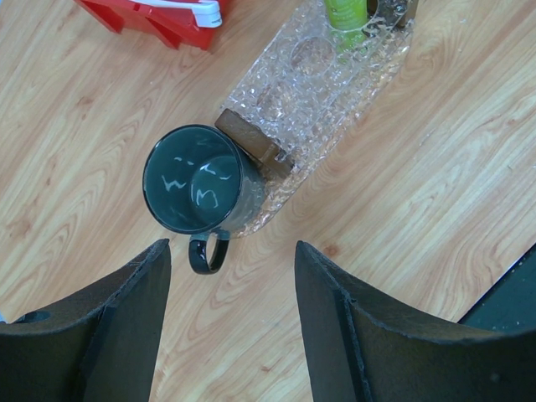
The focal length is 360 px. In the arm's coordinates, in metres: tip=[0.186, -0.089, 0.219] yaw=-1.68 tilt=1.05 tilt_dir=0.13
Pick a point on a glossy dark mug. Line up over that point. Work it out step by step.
Glossy dark mug: pixel (203, 179)
Going straight down, the gripper lands at: (313, 247)
Error right in the picture: about -0.110 m
Error up in the picture: about 0.068 m
Picture right, in the arm's axes = (cos(yaw), sin(yaw)) = (cos(-1.68), sin(-1.68)) = (-0.109, -0.994)
Picture up, in the arm's axes = (-sin(yaw), cos(yaw)) = (0.994, -0.109)
Move = error right * picture right + error up * picture up = -0.110 * (-0.109, -0.994) + 0.068 * (0.994, -0.109) = (0.080, 0.102) m
New position = tip + move = (0.186, -0.089) + (0.080, 0.102) = (0.266, 0.013) m
Length of the move = sqrt(0.080^2 + 0.102^2) = 0.130 m
Lined up before moving (within 0.02 m)? 0.130 >= 0.02, so no
